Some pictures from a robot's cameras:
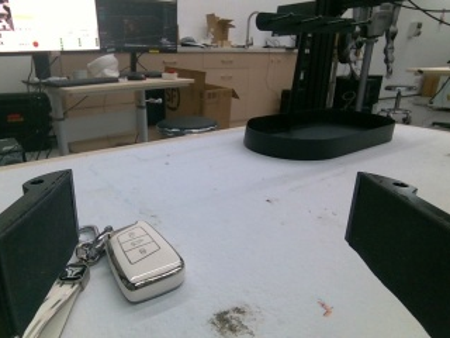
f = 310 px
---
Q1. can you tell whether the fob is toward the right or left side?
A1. left

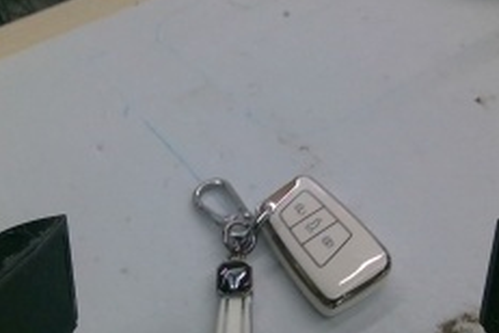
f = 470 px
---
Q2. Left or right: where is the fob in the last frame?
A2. right

